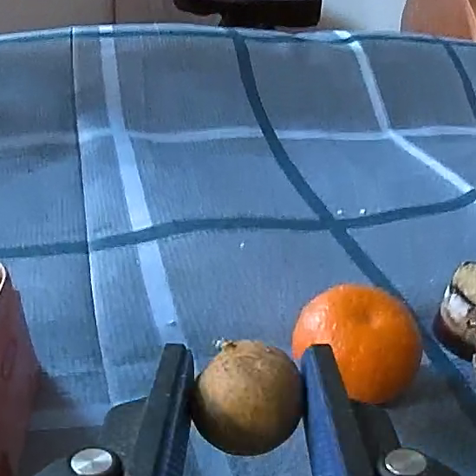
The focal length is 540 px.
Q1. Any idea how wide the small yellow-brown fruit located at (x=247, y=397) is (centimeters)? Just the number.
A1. 2.2

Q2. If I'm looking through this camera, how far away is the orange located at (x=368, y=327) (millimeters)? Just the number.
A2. 177

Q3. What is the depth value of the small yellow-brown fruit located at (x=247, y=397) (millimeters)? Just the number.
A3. 101

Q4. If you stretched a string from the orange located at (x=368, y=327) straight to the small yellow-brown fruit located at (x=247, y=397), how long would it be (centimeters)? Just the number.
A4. 8.7

